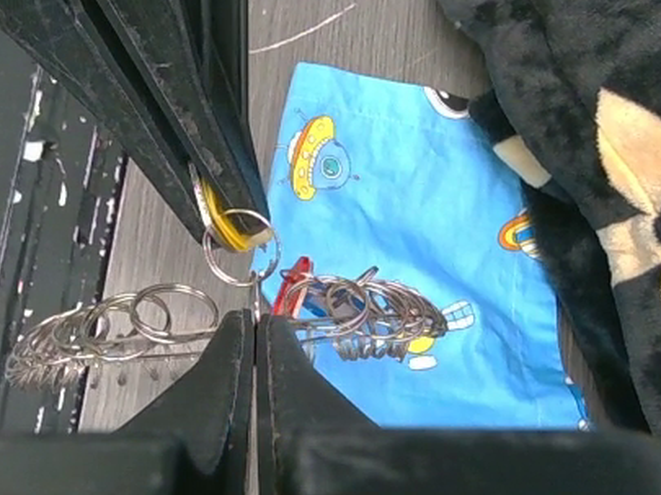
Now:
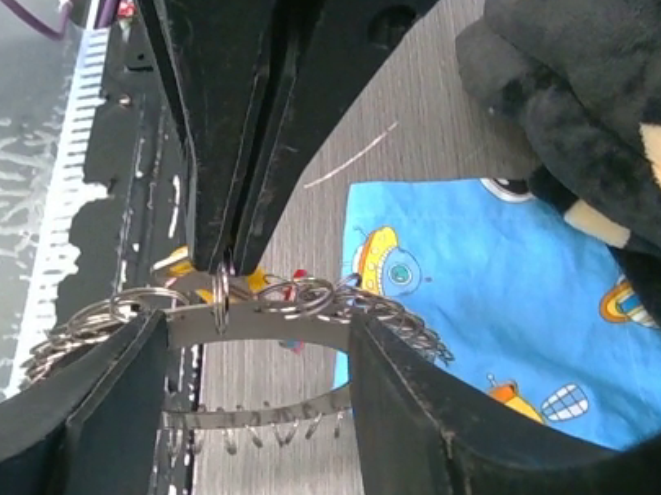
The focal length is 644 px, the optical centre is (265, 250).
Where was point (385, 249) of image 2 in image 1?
[322, 139]
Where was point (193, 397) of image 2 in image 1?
[103, 253]
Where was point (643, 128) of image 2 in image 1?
[602, 92]
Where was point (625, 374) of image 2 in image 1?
[505, 297]
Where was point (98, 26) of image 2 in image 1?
out of view
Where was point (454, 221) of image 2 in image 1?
[391, 124]
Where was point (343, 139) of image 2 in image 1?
[297, 9]
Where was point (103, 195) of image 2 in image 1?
hidden
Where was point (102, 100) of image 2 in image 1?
out of view
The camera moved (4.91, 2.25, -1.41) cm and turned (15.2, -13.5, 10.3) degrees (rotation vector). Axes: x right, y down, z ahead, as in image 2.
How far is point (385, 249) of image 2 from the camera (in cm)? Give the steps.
Match in image 1: (322, 139)
Lens distortion: small
Corrected for the turn = (322, 139) rotated by (-15.2, 13.5, -10.3) degrees = (473, 287)
Parallax in x = 473 − 385 = 88 px
Pixels from centre = 473 − 265 = 208 px
Depth = (focal length × move right − pixels from centre × move ahead) ÷ parallax = (644 × 4.91 − 208 × (-1.41)) ÷ 88 = (3162.04 − (-293.28)) ÷ 88 = 3455.32 ÷ 88 = 39.3 cm
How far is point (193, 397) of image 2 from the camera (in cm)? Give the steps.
Match in image 1: (103, 253)
Lens distortion: small
Corrected for the turn = (103, 253) rotated by (-15.2, 13.5, -10.3) degrees = (273, 441)
Parallax in x = 273 − 193 = 80 px
Pixels from centre = 273 − 265 = 8 px
Depth = (focal length × move right − pixels from centre × move ahead) ÷ parallax = (644 × 4.91 − 8 × (-1.41)) ÷ 80 = (3162.04 − (-11.28)) ÷ 80 = 3173.32 ÷ 80 = 39.7 cm
